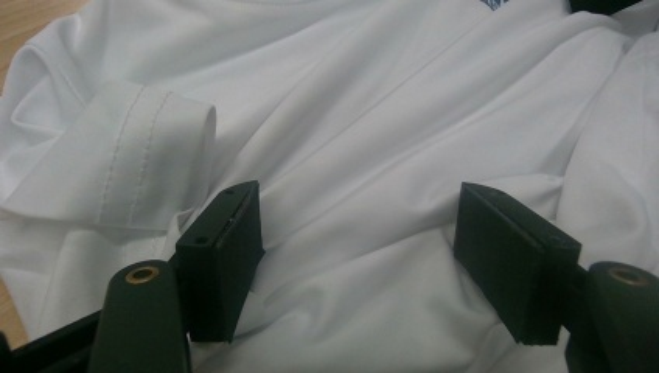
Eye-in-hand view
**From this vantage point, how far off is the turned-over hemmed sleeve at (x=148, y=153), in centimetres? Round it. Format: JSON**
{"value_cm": 9}

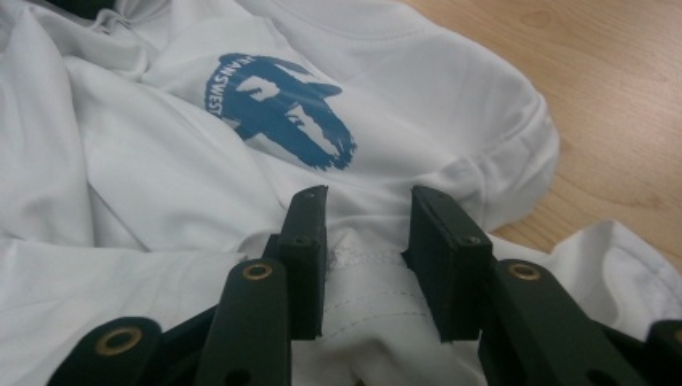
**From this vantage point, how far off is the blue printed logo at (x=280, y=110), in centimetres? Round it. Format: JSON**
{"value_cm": 12}

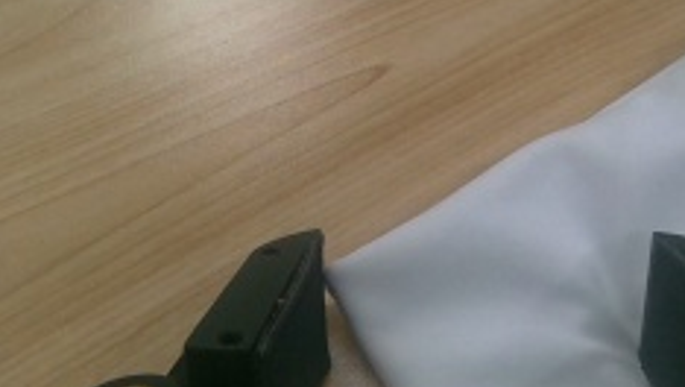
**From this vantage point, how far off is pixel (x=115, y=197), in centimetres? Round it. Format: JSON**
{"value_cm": 13}

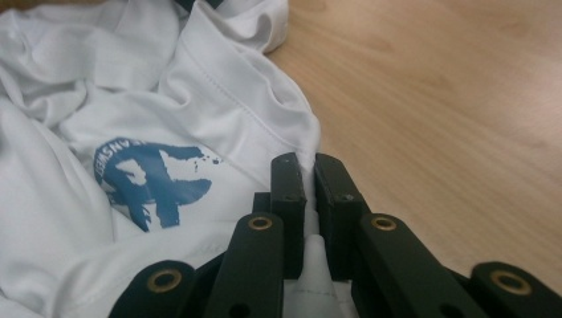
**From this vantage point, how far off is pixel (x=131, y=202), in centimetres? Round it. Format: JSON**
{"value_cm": 10}

